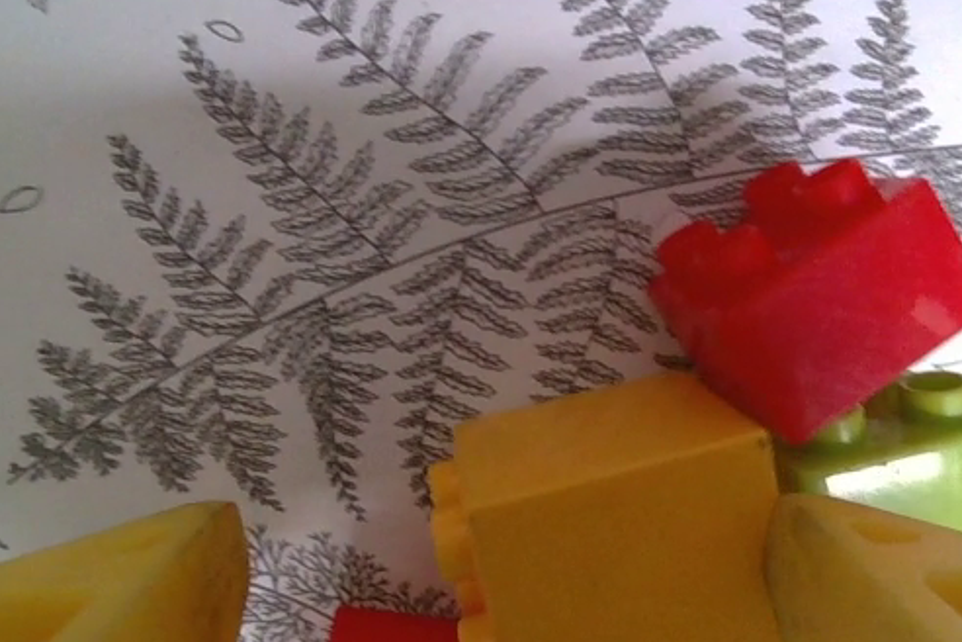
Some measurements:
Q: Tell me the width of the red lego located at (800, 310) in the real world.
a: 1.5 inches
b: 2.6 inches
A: a
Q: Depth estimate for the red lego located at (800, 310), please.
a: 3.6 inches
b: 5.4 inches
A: a
